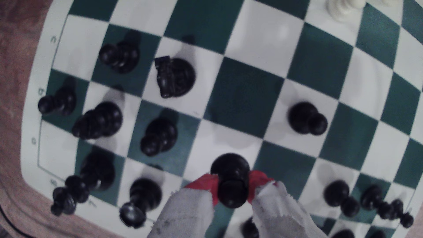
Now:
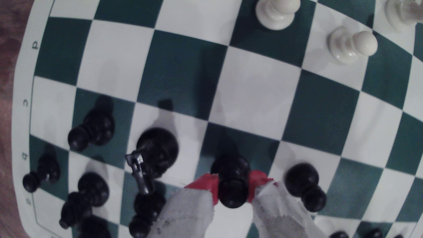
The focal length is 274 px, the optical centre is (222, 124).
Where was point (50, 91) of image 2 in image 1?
[81, 28]
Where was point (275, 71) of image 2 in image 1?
[281, 21]
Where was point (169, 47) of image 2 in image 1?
out of view
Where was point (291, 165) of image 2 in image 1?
[294, 103]
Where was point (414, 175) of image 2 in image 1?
[409, 137]
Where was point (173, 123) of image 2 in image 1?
[192, 56]
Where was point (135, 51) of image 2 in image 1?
out of view
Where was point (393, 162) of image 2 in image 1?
[387, 118]
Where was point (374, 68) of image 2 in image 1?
[365, 30]
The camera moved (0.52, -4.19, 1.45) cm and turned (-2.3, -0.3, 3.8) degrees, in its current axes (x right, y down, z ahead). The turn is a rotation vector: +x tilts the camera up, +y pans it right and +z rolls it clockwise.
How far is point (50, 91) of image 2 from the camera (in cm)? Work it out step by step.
Match in image 1: (81, 28)
Lens distortion: too large to triangulate
Depth ≈ 12.5 cm
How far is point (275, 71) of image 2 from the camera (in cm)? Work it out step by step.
Match in image 1: (281, 21)
Lens distortion: too large to triangulate
Depth ≈ 12.6 cm
